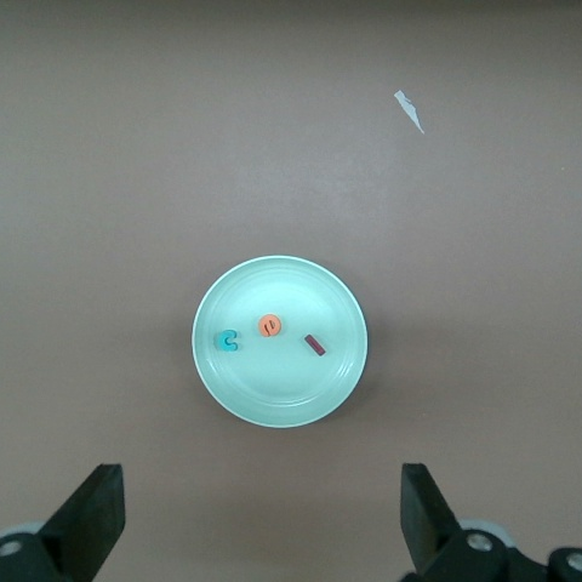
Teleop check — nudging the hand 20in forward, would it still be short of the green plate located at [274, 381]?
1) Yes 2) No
2
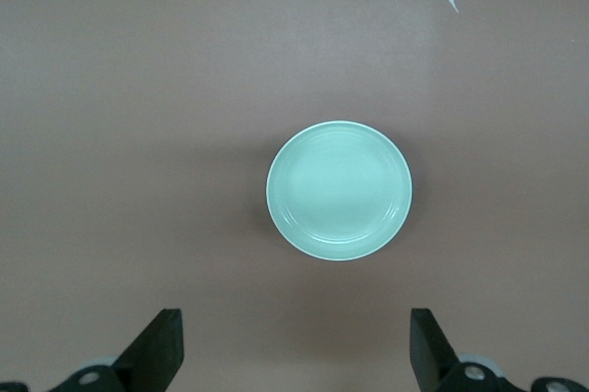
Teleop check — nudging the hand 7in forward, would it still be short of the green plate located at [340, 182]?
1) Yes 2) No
1
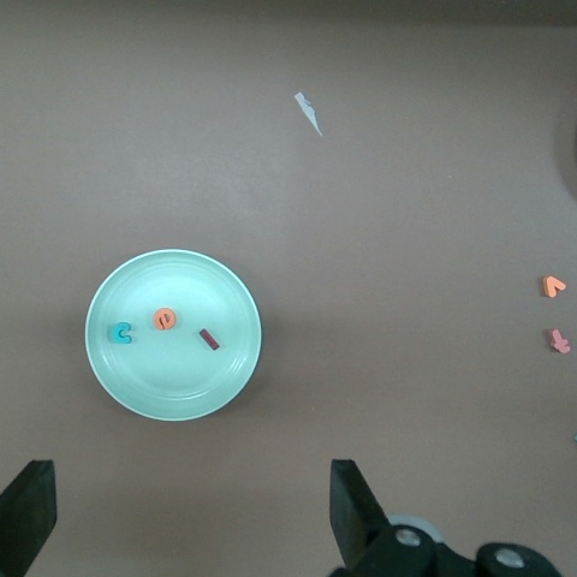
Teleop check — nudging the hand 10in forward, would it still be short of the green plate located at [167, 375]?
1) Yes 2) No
1
